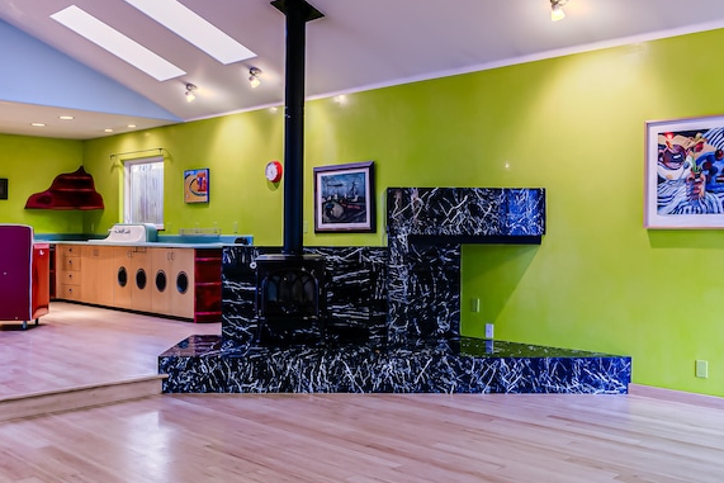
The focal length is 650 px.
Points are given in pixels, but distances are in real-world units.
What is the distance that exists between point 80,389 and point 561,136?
3.85 metres

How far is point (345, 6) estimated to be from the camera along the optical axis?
5.04m

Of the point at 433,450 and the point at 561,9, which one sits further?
the point at 561,9

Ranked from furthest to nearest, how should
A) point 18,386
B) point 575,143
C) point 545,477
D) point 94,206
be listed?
point 94,206
point 575,143
point 18,386
point 545,477

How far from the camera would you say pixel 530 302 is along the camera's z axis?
515 cm

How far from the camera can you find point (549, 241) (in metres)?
5.04

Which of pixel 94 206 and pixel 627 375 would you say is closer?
pixel 627 375

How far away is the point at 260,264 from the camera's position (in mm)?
4835

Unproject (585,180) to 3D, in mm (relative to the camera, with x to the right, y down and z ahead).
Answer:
(1684, -459, 4853)

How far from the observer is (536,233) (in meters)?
4.99

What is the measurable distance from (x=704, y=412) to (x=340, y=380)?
2.39 m

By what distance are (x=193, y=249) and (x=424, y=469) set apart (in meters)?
4.37

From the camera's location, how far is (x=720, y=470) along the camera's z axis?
308 centimetres

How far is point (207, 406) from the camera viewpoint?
167 inches

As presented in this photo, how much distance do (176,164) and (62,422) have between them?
16.1ft

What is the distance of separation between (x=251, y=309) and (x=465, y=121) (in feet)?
7.87

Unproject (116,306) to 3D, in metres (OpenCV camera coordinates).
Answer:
(-2.97, 0.78, 7.86)

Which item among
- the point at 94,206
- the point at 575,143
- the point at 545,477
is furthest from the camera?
the point at 94,206

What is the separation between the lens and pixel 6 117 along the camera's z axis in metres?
7.83

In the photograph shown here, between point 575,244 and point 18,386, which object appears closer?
point 18,386

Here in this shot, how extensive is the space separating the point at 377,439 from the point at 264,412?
0.89 meters

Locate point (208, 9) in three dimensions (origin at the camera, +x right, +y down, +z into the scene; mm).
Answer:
(-1299, -1967, 5472)

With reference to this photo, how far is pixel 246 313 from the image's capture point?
5263mm
